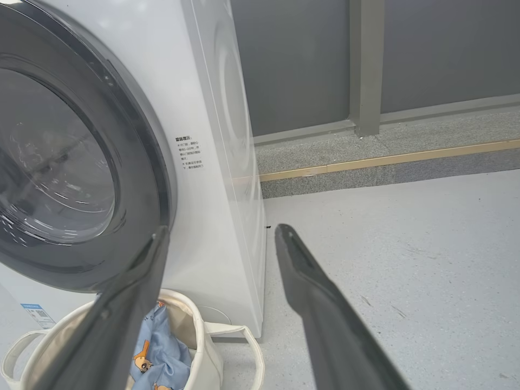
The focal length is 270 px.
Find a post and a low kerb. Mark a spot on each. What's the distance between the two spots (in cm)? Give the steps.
Post: at (364, 64), depth ≈ 110.4 cm
Low kerb: at (418, 157), depth ≈ 102.7 cm
Difference in the image plane ≈ 44.3 cm
Depth difference = 110.4 - 102.7 = 7.7 cm
Total distance = sqrt(difference in the image plane^2 + depth difference^2) = sqrt(44.3^2 + 7.7^2) = 45.0 cm
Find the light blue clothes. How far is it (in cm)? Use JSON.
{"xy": [153, 352], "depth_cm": 45.7}
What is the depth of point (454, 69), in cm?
114.4
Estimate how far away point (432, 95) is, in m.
1.220
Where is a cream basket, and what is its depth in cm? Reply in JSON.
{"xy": [202, 347], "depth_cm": 41.4}
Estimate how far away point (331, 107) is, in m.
1.357
